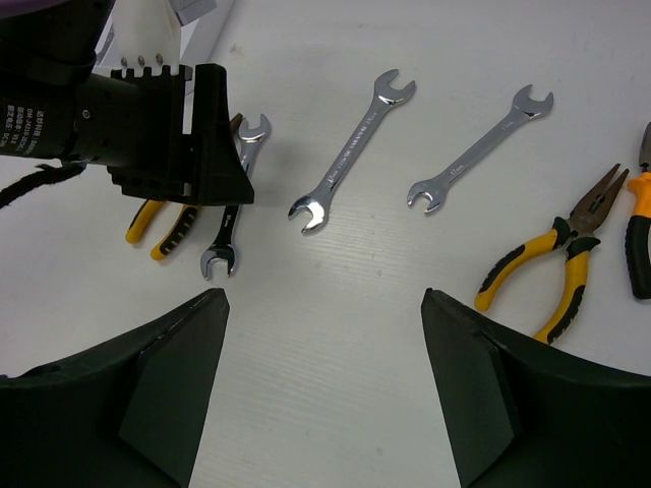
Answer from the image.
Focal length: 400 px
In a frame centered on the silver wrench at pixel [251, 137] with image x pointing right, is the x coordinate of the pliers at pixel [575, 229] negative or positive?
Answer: Positive.
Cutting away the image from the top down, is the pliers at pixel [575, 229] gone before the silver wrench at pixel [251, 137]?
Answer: No.
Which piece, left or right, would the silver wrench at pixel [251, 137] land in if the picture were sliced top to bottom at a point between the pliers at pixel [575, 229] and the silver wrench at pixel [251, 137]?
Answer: Left.
